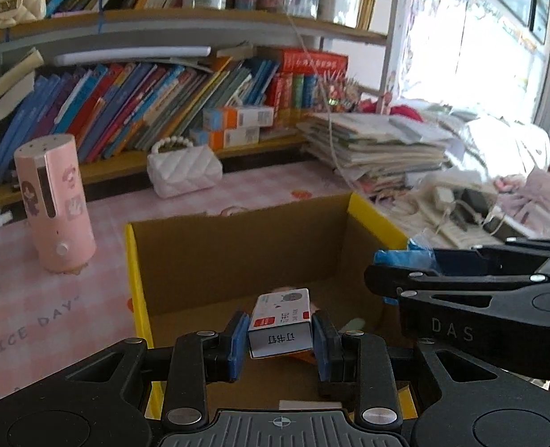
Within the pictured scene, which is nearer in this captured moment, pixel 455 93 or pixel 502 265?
pixel 502 265

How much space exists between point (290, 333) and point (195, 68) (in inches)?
25.16

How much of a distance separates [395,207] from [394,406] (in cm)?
58.4

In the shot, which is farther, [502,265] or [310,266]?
[310,266]

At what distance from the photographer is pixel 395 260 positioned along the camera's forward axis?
189 mm

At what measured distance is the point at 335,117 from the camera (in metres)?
0.678

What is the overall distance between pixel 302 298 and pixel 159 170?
0.455 metres

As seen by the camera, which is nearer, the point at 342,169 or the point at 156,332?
the point at 156,332

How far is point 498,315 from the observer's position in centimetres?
9.1

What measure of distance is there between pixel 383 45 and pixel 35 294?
0.926 metres

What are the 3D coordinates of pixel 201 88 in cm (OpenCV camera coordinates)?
(-15.2, -28.2, 64.3)

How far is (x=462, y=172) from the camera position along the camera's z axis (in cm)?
66.8

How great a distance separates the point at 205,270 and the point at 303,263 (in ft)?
0.380

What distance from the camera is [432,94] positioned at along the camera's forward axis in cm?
140.8

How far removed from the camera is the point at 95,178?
0.553 metres

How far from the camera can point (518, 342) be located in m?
0.082

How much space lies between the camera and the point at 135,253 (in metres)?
0.272

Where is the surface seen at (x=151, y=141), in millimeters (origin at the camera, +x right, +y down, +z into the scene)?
(-256, -171, 647)

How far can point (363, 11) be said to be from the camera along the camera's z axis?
28.58 inches

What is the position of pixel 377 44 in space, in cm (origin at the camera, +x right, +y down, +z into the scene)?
(27.0, -48.5, 77.7)

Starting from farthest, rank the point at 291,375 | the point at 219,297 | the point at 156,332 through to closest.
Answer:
the point at 219,297 > the point at 156,332 > the point at 291,375

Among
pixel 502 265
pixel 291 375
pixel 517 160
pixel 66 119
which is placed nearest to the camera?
pixel 502 265
